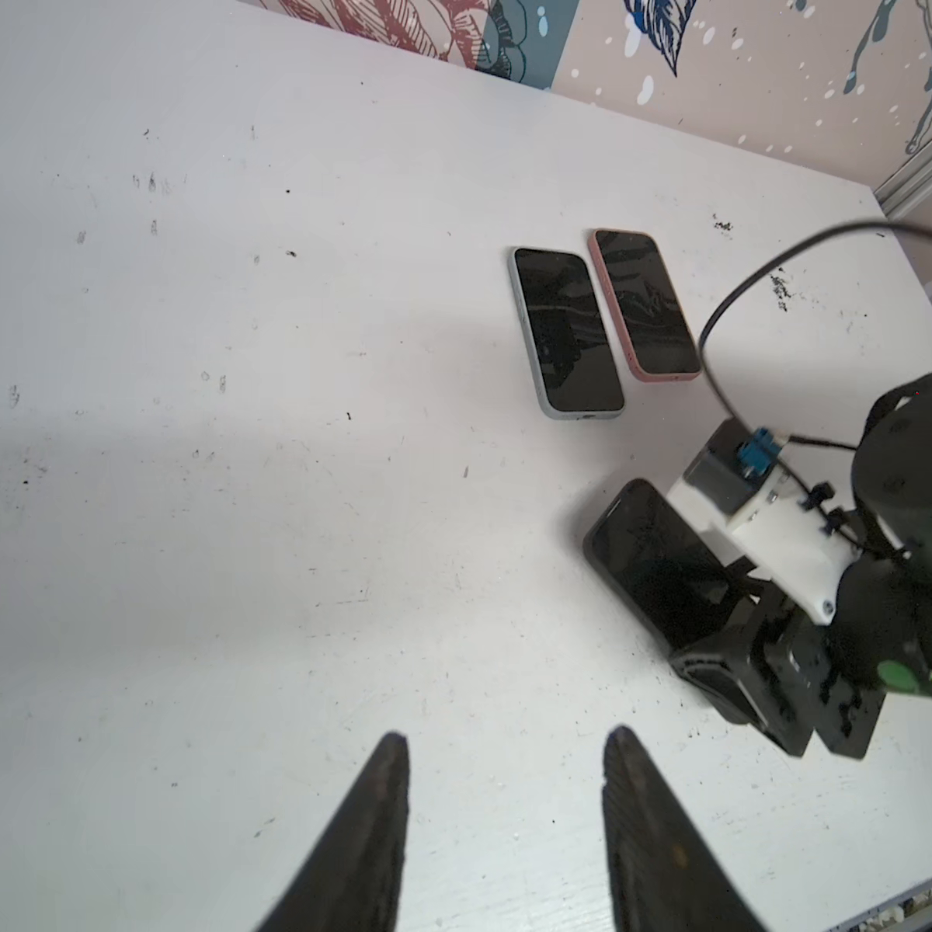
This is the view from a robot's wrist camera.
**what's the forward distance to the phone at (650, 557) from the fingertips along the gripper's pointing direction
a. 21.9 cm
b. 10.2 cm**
a

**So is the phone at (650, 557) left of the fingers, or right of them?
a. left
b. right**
b

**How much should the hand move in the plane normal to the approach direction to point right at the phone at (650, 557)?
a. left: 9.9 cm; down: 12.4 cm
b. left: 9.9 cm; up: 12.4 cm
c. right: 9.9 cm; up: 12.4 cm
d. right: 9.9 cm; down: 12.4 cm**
d

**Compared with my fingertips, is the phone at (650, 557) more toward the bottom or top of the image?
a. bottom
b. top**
b

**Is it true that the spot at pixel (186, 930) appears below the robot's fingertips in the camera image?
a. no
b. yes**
b

